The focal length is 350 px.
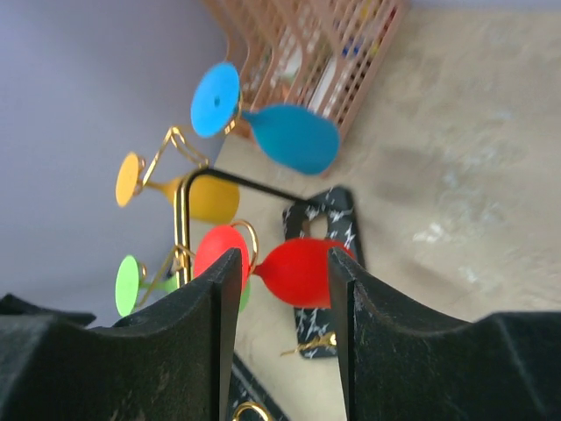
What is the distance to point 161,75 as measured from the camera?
2.399 feet

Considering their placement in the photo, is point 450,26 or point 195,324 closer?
point 195,324

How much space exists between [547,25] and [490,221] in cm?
25.7

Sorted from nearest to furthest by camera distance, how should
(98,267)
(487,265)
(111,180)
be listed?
(487,265), (111,180), (98,267)

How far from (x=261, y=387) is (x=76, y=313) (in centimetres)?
34.1

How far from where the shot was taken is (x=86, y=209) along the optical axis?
741 mm

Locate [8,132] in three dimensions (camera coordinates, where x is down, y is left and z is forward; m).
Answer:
(-0.148, 0.494, 0.604)

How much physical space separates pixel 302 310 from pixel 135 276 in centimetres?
27.6

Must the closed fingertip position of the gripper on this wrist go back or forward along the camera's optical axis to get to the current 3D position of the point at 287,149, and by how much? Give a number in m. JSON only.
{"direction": "forward", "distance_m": 0.263}

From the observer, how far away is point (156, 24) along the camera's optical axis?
68.6 cm

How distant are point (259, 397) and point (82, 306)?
1.637ft

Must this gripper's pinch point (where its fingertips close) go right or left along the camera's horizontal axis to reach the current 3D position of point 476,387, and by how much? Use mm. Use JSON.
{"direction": "right", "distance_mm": 23}

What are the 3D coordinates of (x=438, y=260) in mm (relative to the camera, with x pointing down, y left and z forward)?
(61, -207, 465)

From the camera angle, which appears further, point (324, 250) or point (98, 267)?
point (98, 267)

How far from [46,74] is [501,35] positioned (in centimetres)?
73.6

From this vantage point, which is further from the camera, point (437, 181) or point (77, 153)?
point (77, 153)

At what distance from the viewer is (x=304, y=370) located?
0.573 m

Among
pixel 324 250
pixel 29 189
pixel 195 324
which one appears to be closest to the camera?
pixel 195 324

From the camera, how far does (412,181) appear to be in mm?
510

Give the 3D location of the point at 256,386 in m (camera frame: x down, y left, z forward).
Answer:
(0.319, 0.056, 0.638)

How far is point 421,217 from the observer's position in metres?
0.491

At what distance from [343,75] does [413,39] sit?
12.7 cm

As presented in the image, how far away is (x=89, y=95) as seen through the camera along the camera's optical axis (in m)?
0.661

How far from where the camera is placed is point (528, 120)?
0.424 meters

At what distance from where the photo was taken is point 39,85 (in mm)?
607

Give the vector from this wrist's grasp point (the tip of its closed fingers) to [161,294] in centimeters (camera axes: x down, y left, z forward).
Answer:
(8.5, 15.8, 28.7)

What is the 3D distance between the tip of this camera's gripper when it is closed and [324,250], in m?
0.230
